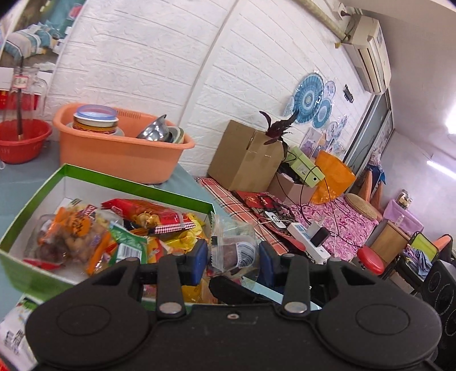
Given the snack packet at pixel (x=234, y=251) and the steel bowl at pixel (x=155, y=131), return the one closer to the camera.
It looks like the snack packet is nearer.
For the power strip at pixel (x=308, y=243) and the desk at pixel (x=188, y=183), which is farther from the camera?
The power strip, I'd say.
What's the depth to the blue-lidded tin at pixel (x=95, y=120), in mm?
That's 344 mm.
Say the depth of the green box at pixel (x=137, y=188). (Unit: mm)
Maybe 324 mm.
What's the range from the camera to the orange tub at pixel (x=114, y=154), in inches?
Looks like 13.7 in.
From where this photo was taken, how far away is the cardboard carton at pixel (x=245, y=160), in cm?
Maybe 77.3 cm.
